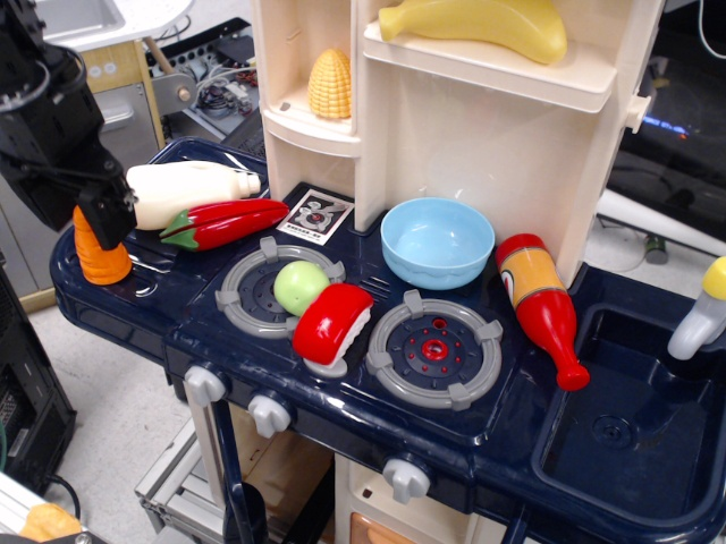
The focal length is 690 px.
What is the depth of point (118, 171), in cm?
36.9
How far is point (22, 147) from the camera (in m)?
0.373
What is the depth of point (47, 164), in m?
0.375
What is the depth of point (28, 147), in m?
0.370
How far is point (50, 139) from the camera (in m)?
0.369
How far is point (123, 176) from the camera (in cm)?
39.6
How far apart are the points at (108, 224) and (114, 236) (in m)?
0.012
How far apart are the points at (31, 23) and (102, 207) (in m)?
0.101
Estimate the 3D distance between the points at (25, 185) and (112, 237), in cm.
6.0
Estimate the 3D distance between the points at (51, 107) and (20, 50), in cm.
3.3
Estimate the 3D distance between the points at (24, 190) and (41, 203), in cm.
1.6
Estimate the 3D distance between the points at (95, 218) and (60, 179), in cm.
3.2
